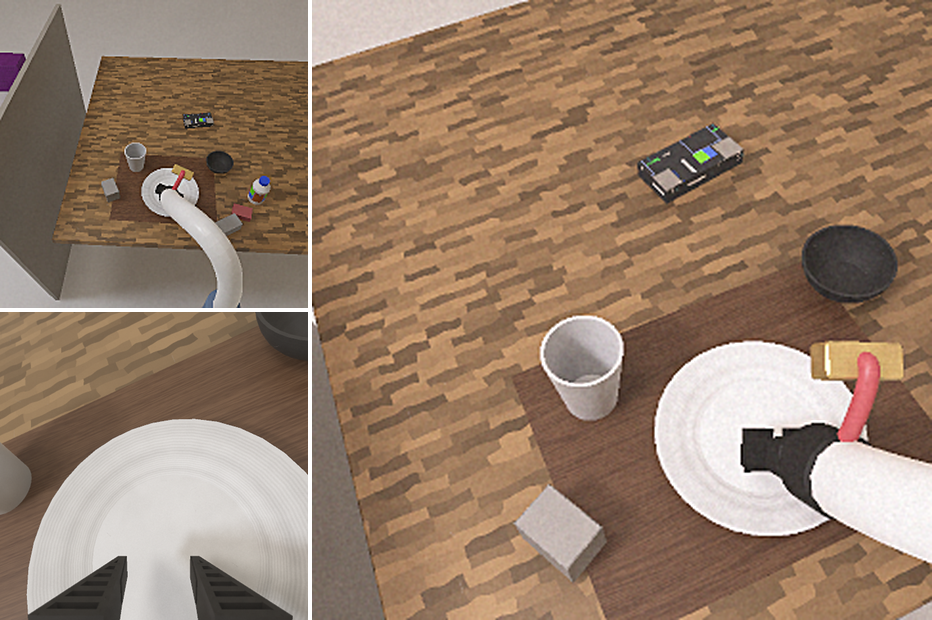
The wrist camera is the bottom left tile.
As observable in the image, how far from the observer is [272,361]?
0.218 meters

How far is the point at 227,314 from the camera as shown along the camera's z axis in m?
0.259

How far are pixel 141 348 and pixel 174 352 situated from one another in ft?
0.126

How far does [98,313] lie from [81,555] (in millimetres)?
291

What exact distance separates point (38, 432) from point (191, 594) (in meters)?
0.204

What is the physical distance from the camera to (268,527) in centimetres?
15.4

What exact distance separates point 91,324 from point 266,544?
0.309 m

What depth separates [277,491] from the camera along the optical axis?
0.158 meters

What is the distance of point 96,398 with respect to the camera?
25.7cm

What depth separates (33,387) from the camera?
0.293 metres

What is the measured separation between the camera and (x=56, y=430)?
252mm

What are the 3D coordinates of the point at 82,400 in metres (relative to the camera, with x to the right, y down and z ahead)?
(-0.072, -0.066, 0.261)

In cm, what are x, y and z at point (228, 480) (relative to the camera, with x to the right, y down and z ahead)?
(5.0, 1.0, 17.5)

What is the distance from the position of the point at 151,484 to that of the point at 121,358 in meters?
0.154

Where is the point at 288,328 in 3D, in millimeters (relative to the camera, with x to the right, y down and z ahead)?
(115, -117, 223)

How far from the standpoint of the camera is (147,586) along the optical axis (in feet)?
0.531

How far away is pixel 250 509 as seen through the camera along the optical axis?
0.164 metres

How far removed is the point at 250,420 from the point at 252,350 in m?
0.074
